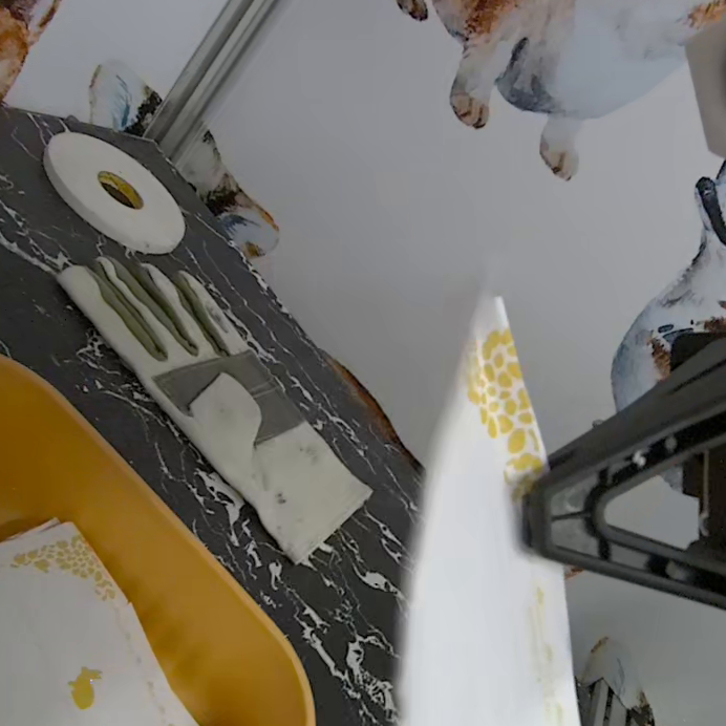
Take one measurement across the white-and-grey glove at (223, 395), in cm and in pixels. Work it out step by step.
Real size ≈ 25.3 cm
Endpoints: (110, 259), (335, 529)
Size in the image = √((335 - 110)² + (529 - 259)²) = 351 px
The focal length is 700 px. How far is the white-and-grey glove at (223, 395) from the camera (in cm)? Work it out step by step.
Distance = focal length × real size / size in the image = 700 × 25.3 / 351 = 50.5 cm
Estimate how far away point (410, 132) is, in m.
0.688
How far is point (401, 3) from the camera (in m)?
0.664
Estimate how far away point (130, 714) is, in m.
0.314
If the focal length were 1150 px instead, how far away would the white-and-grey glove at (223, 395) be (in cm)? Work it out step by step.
Distance = focal length × real size / size in the image = 1150 × 25.3 / 351 = 82.9 cm
